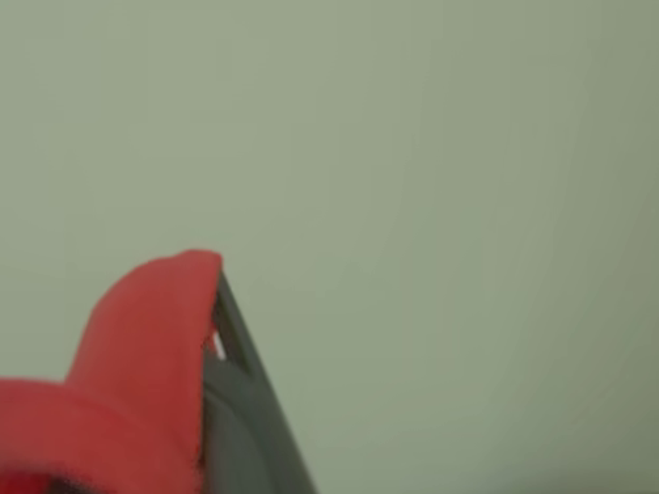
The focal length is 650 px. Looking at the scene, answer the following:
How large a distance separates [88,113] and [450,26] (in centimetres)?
25.5

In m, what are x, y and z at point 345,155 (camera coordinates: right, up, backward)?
(0.011, 0.067, -0.488)

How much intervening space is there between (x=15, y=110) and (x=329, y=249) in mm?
261

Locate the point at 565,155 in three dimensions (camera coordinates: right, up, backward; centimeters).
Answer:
(18.7, 7.5, -59.7)

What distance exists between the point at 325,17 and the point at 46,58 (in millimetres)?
181

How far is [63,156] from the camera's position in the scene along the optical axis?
0.383 metres

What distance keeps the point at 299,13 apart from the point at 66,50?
15.0cm

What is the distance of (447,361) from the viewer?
0.641m

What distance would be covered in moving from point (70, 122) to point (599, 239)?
19.54 inches

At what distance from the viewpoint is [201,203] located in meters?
0.445

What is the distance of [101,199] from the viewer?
16.07 inches

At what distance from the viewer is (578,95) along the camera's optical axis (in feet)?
1.873

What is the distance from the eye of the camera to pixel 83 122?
0.381 meters

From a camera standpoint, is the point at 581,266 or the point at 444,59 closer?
the point at 444,59

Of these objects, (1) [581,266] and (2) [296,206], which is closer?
(2) [296,206]

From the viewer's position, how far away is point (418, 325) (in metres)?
0.603

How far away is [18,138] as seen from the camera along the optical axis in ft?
1.195

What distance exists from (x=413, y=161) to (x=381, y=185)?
0.029m

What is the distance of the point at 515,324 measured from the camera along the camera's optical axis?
66.6 centimetres

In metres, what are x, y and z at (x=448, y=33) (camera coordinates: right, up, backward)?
(0.079, 0.147, -0.483)
